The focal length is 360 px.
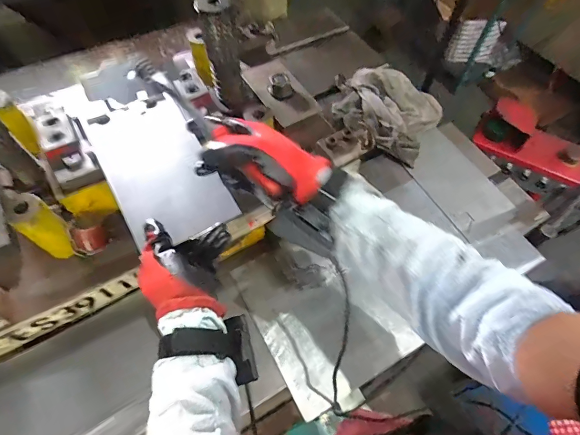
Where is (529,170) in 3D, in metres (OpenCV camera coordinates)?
(0.759, -0.148, 1.109)

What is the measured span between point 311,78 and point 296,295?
1.807 ft

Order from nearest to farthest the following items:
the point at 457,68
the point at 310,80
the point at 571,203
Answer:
the point at 310,80 → the point at 571,203 → the point at 457,68

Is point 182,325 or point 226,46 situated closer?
point 182,325

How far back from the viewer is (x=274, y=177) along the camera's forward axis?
36.4cm

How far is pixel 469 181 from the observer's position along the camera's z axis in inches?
28.41

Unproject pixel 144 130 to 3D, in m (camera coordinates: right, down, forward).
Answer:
(-0.196, -0.117, 0.502)

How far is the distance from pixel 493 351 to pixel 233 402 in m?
0.232

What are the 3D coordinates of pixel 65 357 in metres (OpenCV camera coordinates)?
(-0.279, 0.175, 0.469)

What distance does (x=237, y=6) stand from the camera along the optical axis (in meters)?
0.934

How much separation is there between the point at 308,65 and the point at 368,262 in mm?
675

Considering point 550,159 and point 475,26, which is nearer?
point 550,159

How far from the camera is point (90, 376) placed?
1.575 feet

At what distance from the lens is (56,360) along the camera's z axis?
46.3 centimetres

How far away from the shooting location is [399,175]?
0.744 metres

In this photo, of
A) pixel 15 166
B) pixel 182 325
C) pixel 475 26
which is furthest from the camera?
pixel 475 26

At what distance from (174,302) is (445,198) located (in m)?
0.560

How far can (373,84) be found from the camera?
2.584ft

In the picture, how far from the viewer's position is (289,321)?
1.885 feet

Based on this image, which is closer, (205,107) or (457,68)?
(205,107)

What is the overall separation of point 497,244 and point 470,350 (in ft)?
1.371

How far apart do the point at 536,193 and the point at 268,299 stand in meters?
1.044

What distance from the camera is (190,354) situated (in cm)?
33.1
